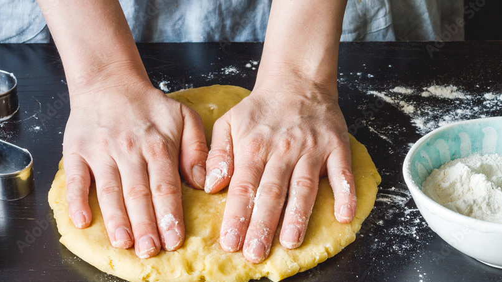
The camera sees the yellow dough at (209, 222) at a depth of 24.9 in.
